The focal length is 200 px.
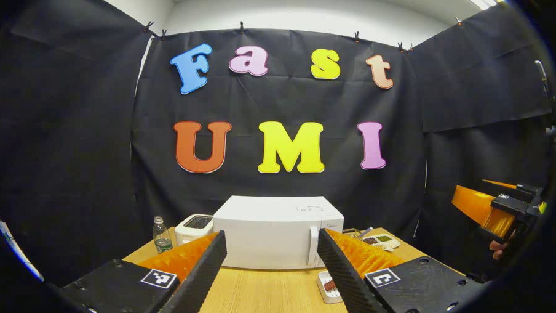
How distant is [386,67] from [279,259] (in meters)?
1.315

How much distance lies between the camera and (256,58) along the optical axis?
98.8cm

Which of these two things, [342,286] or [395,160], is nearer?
[342,286]

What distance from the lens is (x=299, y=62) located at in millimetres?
1000

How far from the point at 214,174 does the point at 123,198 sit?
532 millimetres

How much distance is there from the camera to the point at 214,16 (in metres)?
0.978

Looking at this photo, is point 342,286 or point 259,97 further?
point 259,97

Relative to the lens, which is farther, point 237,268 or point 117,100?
point 117,100

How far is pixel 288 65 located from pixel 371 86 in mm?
510

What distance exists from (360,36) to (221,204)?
1499mm

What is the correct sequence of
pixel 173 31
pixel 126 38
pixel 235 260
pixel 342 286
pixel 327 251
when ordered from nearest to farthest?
pixel 342 286
pixel 327 251
pixel 235 260
pixel 126 38
pixel 173 31

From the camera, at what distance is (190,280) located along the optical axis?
0.243ft

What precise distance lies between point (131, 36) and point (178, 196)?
1098 millimetres

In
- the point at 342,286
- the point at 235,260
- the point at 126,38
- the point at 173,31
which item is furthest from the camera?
the point at 173,31

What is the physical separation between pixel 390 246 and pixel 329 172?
0.527m

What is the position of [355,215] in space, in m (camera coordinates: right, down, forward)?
(0.425, 0.374, 0.976)

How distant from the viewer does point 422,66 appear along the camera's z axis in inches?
36.19

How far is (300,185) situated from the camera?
3.242 feet

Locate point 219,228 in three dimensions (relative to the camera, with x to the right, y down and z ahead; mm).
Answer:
(-167, 242, 522)

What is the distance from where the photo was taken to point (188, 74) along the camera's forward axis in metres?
0.930

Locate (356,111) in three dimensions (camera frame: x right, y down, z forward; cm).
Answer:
(44.0, -28.1, 100.9)

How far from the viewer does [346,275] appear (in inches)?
3.33

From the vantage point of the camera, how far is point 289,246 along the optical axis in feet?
1.750
